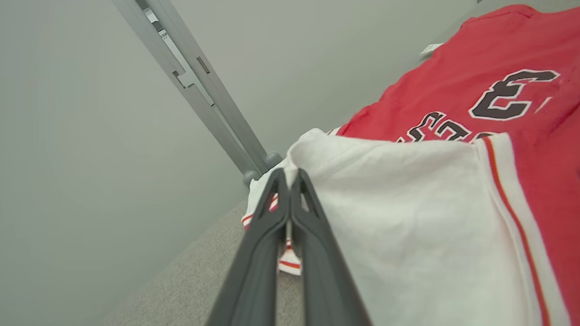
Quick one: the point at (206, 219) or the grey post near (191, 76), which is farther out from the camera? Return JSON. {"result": "point at (206, 219)"}
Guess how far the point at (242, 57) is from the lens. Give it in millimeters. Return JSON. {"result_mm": 567}
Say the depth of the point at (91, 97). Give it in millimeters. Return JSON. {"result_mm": 447}
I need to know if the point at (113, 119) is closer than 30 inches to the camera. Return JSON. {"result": true}
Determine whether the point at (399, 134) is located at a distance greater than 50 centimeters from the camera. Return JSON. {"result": false}
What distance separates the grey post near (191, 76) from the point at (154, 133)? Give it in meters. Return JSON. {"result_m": 0.132}
